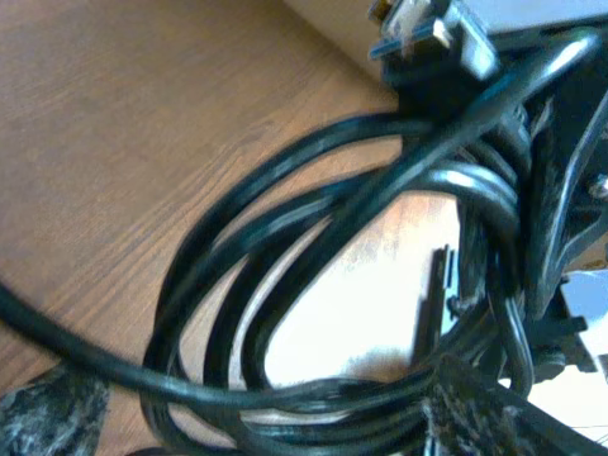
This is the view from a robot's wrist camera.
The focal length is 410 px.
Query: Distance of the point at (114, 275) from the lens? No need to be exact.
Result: Approx. 34 centimetres.
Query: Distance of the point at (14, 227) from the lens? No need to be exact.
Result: Approx. 31 centimetres.
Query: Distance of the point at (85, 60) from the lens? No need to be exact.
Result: Approx. 45 centimetres.
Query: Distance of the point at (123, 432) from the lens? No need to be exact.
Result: Approx. 28 centimetres.
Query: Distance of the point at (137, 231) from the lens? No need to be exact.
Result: Approx. 37 centimetres.
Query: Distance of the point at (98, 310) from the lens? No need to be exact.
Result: Approx. 32 centimetres.
